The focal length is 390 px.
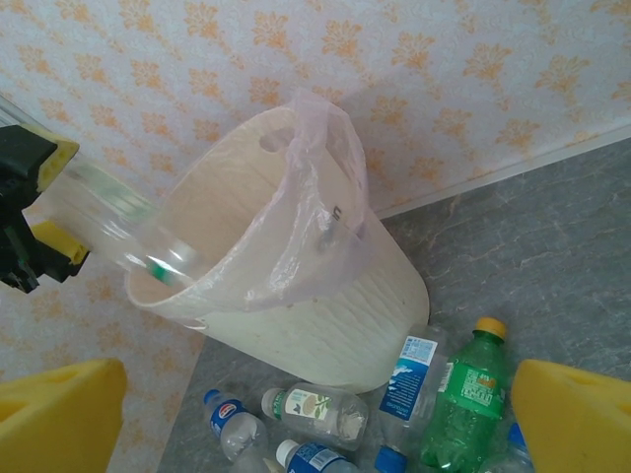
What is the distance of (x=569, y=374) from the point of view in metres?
0.082

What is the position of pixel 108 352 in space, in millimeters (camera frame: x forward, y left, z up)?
(729, 401, -227)

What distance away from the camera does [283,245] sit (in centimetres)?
31.6

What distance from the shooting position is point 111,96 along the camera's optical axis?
2.092ft

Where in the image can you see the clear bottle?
(123, 230)

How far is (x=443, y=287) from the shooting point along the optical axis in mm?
524

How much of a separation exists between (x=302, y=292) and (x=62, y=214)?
218 millimetres

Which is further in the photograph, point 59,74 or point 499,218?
point 59,74

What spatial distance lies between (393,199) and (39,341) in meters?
0.660

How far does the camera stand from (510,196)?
0.543 meters

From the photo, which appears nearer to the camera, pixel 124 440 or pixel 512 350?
pixel 512 350

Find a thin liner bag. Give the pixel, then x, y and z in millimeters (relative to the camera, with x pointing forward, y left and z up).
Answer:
(315, 188), at (311, 3, 36)

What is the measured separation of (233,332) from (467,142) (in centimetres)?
44.1

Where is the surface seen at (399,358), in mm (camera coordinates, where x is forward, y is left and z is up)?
(443, -92, -144)

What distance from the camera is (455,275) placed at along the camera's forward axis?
0.523m

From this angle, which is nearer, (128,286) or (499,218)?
(128,286)

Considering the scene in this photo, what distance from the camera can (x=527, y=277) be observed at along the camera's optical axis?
0.457m

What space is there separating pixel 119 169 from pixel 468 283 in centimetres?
69.2

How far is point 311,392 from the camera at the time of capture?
0.483 meters
